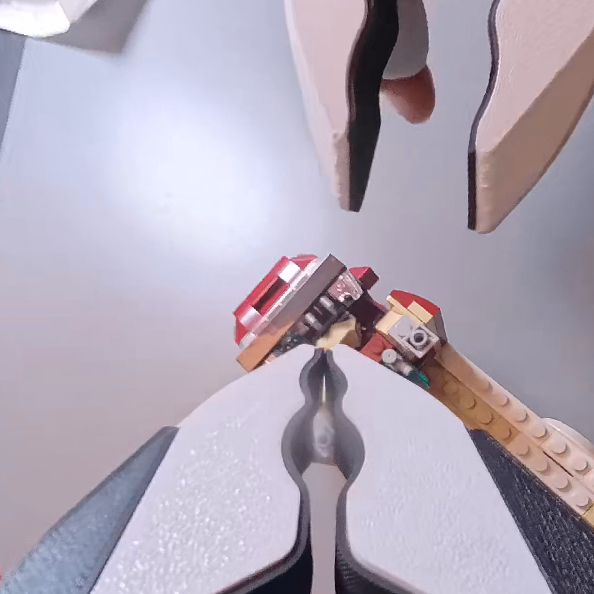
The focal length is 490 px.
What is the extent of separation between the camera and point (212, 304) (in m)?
0.26

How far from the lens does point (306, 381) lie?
11.1 centimetres

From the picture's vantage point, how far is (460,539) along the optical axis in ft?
0.22

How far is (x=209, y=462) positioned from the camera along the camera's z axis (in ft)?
0.28

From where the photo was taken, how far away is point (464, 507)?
0.238ft

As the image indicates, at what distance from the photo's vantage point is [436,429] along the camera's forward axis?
91mm

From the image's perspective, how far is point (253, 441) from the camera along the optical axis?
0.295 ft
